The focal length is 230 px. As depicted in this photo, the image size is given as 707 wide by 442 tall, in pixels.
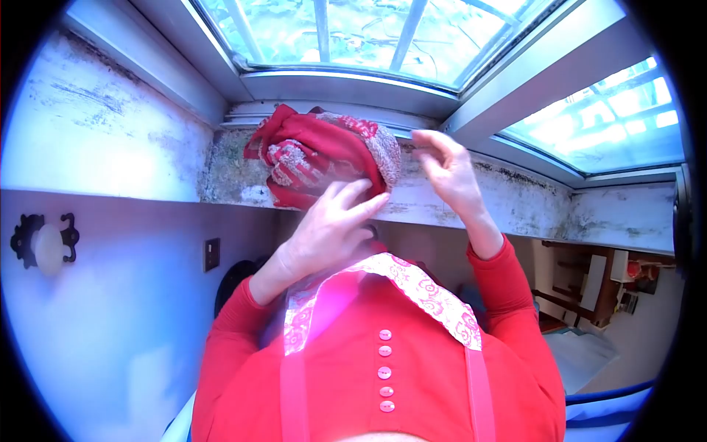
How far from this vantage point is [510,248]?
25.5cm

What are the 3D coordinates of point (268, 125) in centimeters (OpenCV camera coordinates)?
(-11.4, -14.3, 30.6)

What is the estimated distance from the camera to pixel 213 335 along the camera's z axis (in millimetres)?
275

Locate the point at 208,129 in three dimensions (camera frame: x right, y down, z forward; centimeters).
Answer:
(-23.8, -16.1, 32.2)

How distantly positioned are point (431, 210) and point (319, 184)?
0.20m

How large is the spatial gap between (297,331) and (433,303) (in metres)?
0.15

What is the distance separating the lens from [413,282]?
0.26 meters

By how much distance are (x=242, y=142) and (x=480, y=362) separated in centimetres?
45.9

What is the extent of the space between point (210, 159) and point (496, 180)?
545 millimetres

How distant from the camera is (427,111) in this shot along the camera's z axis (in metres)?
0.34

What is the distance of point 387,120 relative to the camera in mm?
351

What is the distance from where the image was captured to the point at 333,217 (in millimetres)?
263

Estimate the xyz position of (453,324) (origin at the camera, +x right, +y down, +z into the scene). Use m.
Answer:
(0.112, 0.107, 0.197)

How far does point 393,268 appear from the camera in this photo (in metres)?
0.27

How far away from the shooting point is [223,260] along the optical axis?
63.1cm

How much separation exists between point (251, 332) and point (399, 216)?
294 mm

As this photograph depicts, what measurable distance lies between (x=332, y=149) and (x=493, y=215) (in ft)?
1.08

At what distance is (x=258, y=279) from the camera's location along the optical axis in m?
0.29
